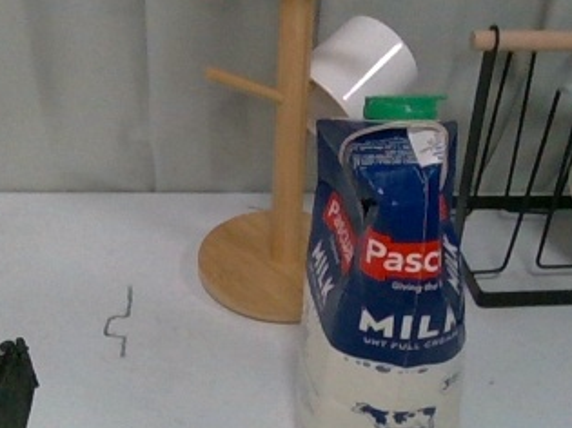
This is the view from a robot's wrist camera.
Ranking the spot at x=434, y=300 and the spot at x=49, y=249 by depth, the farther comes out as the spot at x=49, y=249.
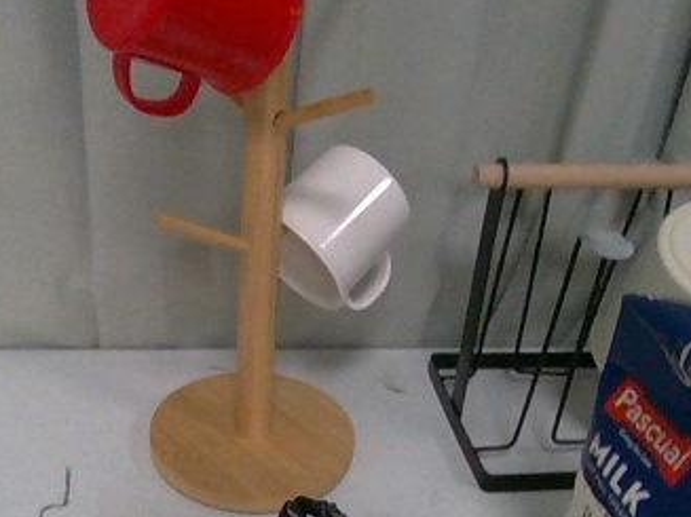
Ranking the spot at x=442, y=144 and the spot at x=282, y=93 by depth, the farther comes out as the spot at x=442, y=144.
